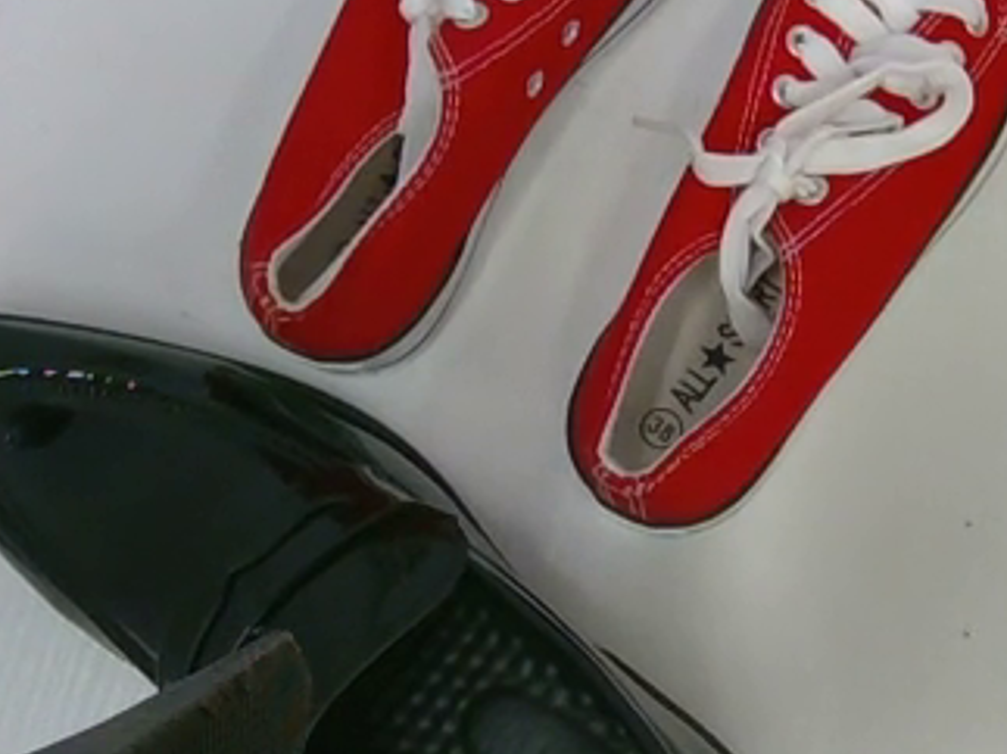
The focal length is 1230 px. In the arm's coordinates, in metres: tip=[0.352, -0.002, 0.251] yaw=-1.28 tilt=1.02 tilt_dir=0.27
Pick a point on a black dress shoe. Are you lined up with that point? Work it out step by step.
Black dress shoe: pixel (194, 500)
Where the gripper would land, going straight down: (644, 672)
Gap right in the image: about -0.123 m
Gap up in the image: about 0.046 m
Image right, in the arm's axes = (cos(yaw), sin(yaw)) = (cos(-1.28), sin(-1.28)) = (0.287, -0.958)
Image up, in the arm's axes = (-sin(yaw), cos(yaw)) = (0.958, 0.287)
Move = gap right * image right + gap up * image up = -0.123 * (0.287, -0.958) + 0.046 * (0.958, 0.287) = (0.009, 0.131) m
New position = tip + move = (0.352, -0.002) + (0.009, 0.131) = (0.361, 0.129) m
Length of the move = sqrt(0.009^2 + 0.131^2) = 0.131 m
Lined up (within 0.02 m)? 0.131 >= 0.02, so no
